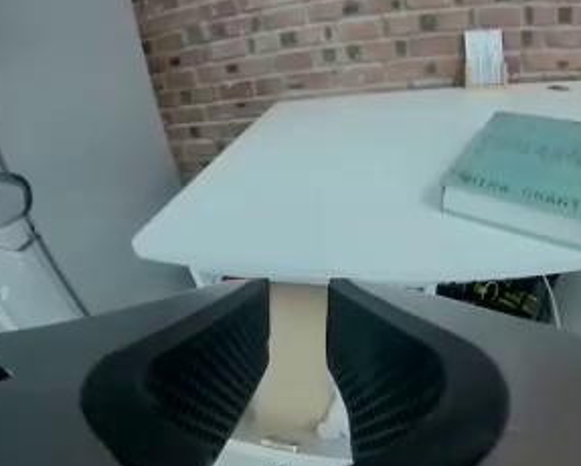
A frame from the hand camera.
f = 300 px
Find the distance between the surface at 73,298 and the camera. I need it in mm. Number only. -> 615
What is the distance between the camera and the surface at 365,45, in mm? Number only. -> 629
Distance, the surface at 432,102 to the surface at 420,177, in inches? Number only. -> 12.9
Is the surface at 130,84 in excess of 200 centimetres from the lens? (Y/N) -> N
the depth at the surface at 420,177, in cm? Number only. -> 36.6
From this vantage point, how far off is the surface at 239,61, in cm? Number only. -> 72.9
